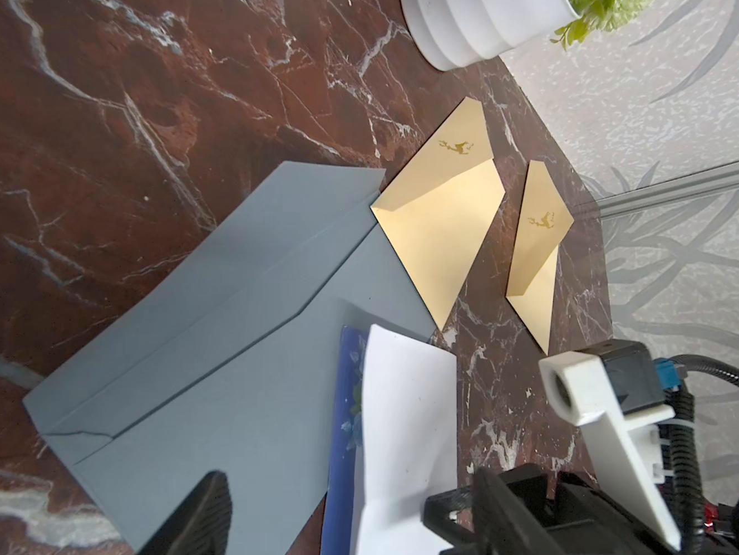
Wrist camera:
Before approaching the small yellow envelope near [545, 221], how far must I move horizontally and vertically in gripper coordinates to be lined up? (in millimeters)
229 to the right / 58 down
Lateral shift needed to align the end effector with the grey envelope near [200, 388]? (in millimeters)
66 to the left
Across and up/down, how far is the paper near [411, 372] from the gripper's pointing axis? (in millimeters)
42 to the right / 85 down
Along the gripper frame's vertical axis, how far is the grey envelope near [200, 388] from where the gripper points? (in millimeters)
26 down
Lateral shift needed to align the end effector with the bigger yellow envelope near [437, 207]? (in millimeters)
74 to the right
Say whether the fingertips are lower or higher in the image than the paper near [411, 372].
lower
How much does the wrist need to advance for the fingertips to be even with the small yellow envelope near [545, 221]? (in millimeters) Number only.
360
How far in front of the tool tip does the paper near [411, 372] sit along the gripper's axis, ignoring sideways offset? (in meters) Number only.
0.142
